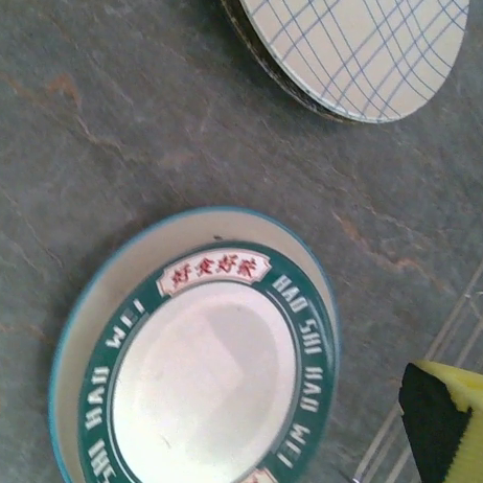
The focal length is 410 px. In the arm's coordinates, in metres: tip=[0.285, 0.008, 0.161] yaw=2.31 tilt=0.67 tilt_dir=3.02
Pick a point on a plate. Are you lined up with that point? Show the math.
Plate: at (108, 352)
Going straight down, the gripper lands at: (55, 291)
Offset right in the picture ≈ 0.021 m
Offset up in the picture ≈ -0.031 m
Picture right, in the arm's axes = (cos(yaw), sin(yaw)) = (cos(2.31), sin(2.31)) = (-0.674, 0.739)
Picture up, in the arm's axes = (-sin(yaw), cos(yaw)) = (-0.739, -0.674)
Move = offset right · picture right + offset up · picture up = 0.021 · (-0.674, 0.739) + (-0.031) · (-0.739, -0.674) = (0.009, 0.036) m
Goal = tip + move = (0.285, 0.008) + (0.009, 0.036) = (0.294, 0.044) m
Distance to move = √(0.009² + 0.036²) = 0.037 m
Lined up (within 0.02 m)? 0.037 ≥ 0.02, so no
